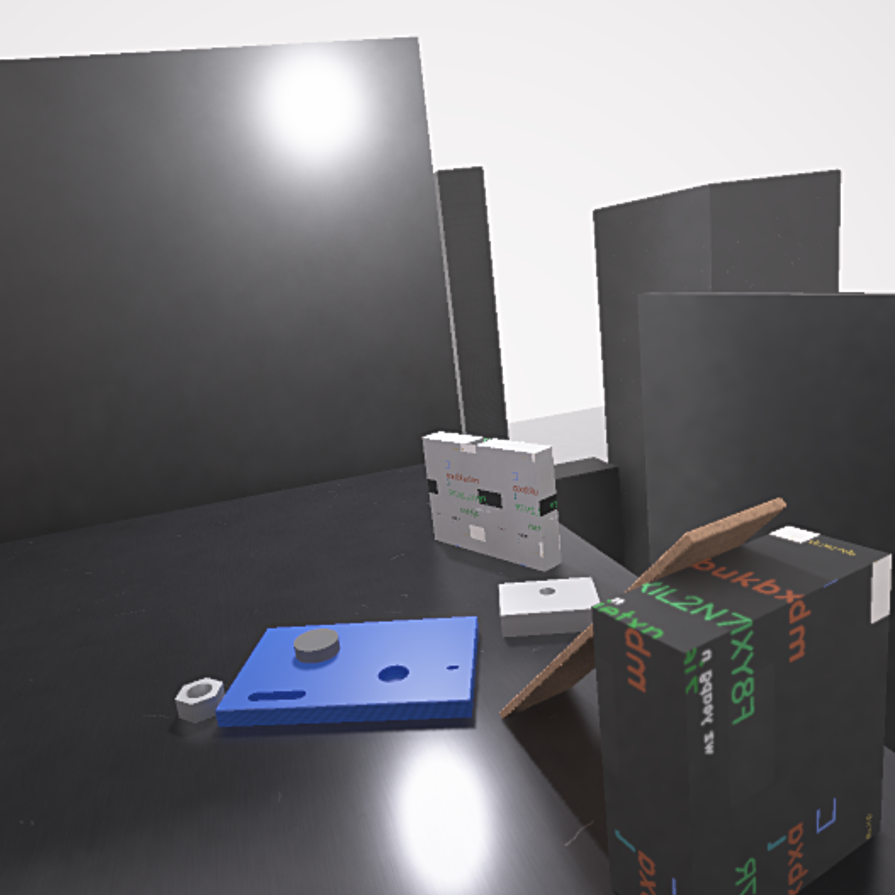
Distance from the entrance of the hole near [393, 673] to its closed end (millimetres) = 7 millimeters
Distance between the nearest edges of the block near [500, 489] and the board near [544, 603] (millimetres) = 53 millimeters
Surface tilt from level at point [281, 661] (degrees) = 0 deg
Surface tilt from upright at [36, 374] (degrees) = 0 deg
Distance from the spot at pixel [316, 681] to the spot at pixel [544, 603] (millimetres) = 164 millimeters
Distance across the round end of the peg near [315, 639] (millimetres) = 30 millimeters
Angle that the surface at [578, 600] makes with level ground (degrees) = 1 deg
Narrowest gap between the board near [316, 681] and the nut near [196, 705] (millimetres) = 4 millimeters
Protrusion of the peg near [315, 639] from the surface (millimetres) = 9 millimeters
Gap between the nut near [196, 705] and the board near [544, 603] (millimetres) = 187 millimeters
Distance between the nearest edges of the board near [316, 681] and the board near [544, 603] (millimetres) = 17 millimeters
